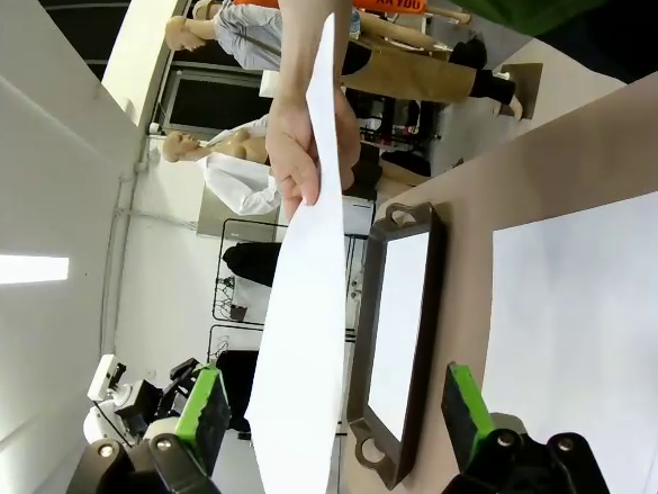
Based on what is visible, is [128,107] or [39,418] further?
[128,107]

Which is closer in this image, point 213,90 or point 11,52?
point 11,52

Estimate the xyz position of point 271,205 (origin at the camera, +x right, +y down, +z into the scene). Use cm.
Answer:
(-30.5, -22.1, 212.6)

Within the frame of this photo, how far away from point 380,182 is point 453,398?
2091 mm

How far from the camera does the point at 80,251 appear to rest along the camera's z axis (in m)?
3.23

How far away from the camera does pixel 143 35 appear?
4.10 m

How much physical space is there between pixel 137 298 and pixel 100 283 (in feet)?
1.81

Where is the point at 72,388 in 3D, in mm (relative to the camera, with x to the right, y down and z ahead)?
(-2521, 1381, 3228)

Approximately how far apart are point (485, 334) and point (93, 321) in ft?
14.04

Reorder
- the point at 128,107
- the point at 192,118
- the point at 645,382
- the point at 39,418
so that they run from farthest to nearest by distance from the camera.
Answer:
the point at 192,118
the point at 128,107
the point at 39,418
the point at 645,382

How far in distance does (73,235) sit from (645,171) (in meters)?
3.76

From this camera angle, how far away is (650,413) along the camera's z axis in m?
0.17

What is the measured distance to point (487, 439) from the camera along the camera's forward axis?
0.320ft

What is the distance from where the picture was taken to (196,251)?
4422mm

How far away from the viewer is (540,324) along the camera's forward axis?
297mm

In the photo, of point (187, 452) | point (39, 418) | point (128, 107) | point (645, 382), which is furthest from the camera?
point (128, 107)

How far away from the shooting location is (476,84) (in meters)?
1.69

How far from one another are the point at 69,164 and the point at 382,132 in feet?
8.19

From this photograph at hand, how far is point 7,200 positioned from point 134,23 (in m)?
3.29

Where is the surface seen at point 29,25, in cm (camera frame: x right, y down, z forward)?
(-176.7, -132.0, 163.8)

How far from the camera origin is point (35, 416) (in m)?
2.47

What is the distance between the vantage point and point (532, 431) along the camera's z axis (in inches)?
10.84
